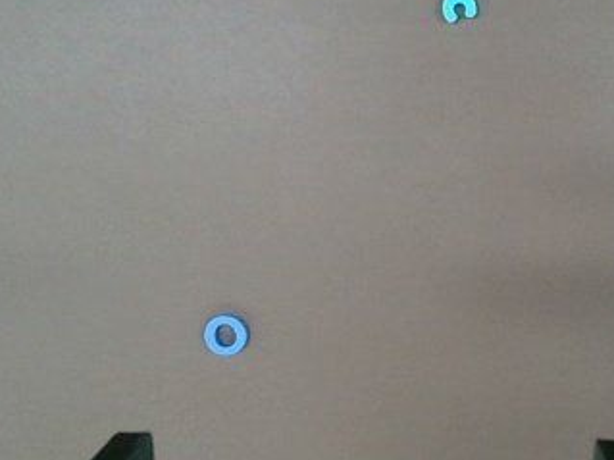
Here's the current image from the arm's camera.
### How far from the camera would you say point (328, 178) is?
23in from the camera.

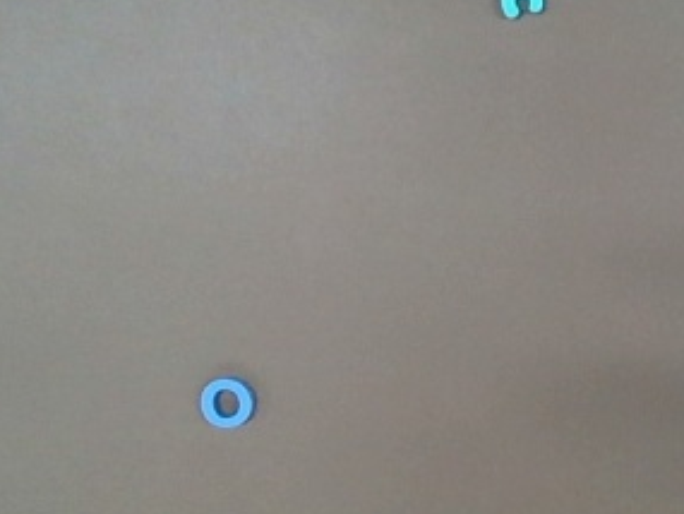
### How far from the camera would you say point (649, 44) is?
21in from the camera.

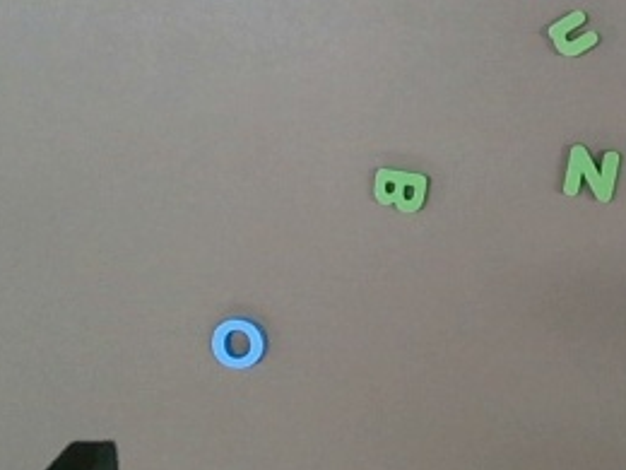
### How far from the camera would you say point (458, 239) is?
23in from the camera.

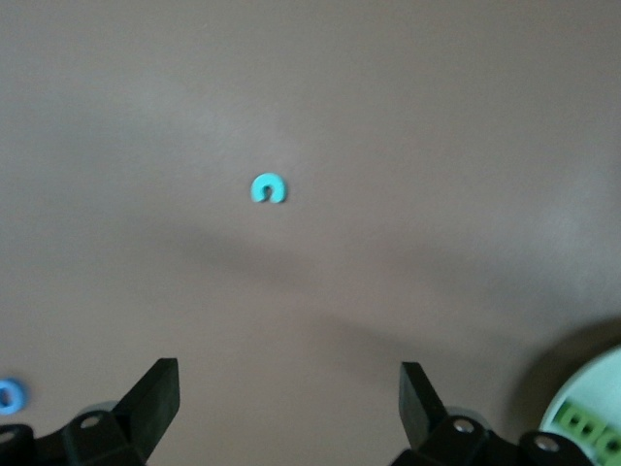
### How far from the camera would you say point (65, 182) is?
12in from the camera.

